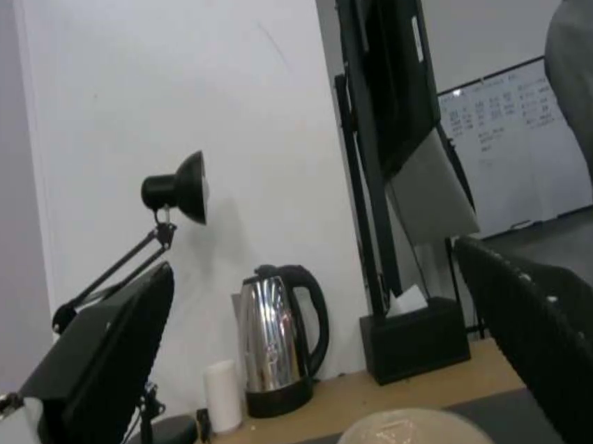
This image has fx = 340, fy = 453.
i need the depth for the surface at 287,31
It's roughly 87.6 centimeters from the lens.
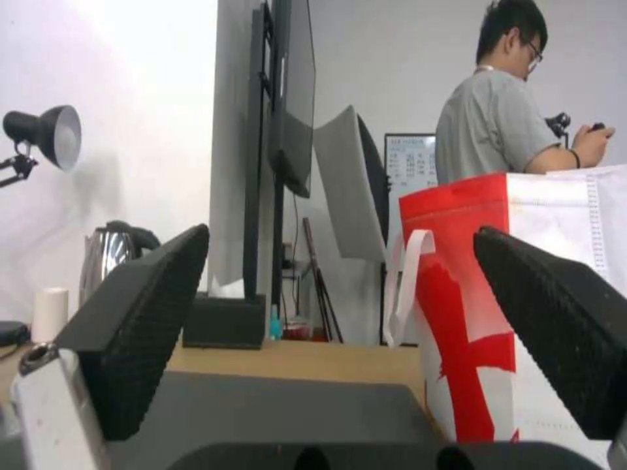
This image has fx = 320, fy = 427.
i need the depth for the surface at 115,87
It's roughly 94.7 centimeters from the lens.
